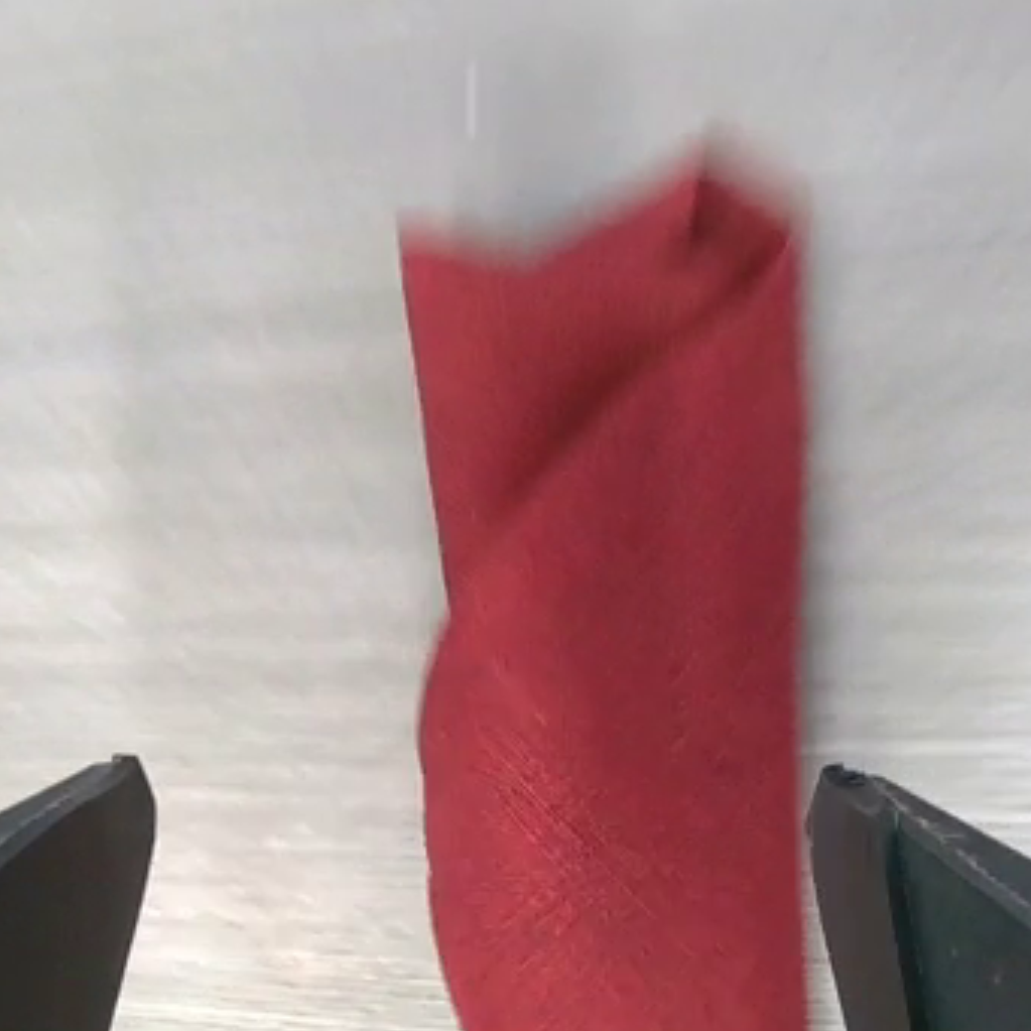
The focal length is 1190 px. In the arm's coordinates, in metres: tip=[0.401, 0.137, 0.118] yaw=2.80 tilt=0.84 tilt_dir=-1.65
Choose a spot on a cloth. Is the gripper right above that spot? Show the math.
Cloth: at (609, 379)
Spot straight below the gripper: (573, 747)
Offset right in the picture ≈ 0.003 m
Offset up in the picture ≈ 0.063 m
Picture right, in the arm's axes = (cos(yaw), sin(yaw)) = (cos(2.80), sin(2.80)) = (-0.942, 0.335)
Picture up, in the arm's axes = (-sin(yaw), cos(yaw)) = (-0.335, -0.942)
Move = offset right · picture right + offset up · picture up = 0.003 · (-0.942, 0.335) + 0.063 · (-0.335, -0.942) = (-0.024, -0.058) m
Target = tip + move = (0.401, 0.137) + (-0.024, -0.058) = (0.377, 0.079) m
Distance to move = √((-0.024)² + (-0.058)²) = 0.063 m
Lined up (within 0.02 m)? 0.063 ≥ 0.02, so no
